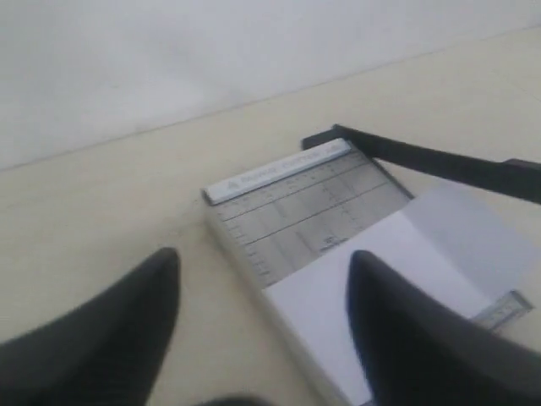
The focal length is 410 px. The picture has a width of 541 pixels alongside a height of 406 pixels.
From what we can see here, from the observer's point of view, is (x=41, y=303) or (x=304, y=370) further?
(x=41, y=303)

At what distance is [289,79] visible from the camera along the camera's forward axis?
0.541 meters

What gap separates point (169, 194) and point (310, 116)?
214 mm

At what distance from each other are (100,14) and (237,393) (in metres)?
0.333

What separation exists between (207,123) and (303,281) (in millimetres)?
254

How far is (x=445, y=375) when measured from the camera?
0.065 metres

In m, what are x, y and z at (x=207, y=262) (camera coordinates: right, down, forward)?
(-0.052, 0.072, 0.373)

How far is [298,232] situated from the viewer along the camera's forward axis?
0.358m

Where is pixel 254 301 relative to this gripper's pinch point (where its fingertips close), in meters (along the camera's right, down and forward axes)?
(-0.009, 0.072, 0.230)

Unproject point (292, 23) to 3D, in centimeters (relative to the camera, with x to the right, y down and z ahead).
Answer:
(3.3, -18.8, 47.8)

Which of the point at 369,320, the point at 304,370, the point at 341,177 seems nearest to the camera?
the point at 369,320

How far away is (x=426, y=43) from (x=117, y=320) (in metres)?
0.681

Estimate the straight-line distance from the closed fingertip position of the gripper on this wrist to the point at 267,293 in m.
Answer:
0.204

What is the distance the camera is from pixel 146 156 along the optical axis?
1.496 ft

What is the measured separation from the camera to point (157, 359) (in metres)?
0.103

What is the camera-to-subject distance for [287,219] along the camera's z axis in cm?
36.6

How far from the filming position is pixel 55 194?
1.356 feet

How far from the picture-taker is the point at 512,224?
42.8 centimetres

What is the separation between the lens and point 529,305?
0.327 meters

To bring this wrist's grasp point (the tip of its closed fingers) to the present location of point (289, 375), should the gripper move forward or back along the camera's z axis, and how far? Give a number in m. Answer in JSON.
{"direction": "forward", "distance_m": 0.193}

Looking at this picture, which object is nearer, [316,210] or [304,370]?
[304,370]

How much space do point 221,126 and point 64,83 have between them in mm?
176

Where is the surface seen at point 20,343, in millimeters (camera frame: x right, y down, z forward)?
(-39, 25, 66)

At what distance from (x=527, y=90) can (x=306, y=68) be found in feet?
1.100

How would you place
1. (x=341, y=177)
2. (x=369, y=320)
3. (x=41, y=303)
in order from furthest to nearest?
1. (x=341, y=177)
2. (x=41, y=303)
3. (x=369, y=320)

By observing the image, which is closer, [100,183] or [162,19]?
[162,19]

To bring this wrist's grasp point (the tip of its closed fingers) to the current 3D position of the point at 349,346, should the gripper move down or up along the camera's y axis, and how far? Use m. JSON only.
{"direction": "down", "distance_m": 0.088}
